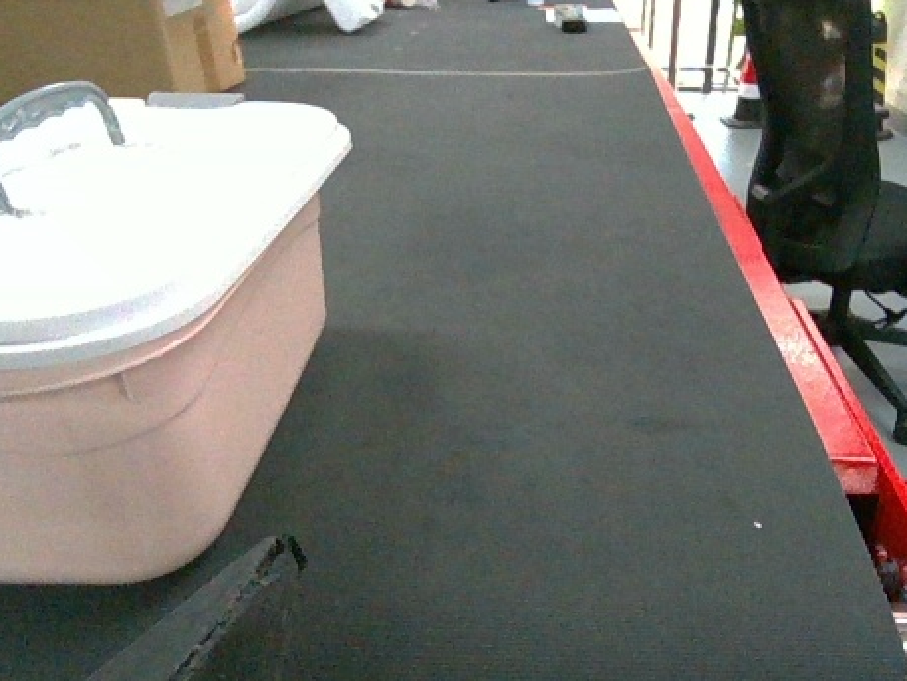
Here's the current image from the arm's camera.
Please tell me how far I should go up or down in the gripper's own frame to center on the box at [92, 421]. The gripper's vertical error to the box at [92, 421], expressed in its own frame, is 0.096 metres down.
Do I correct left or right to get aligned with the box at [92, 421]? To center on the box at [92, 421], the arm must translate left.
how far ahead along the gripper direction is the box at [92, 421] Ignoring sideways offset, the box at [92, 421] is ahead of the fingertips along the gripper's pointing direction by 0.177 metres.
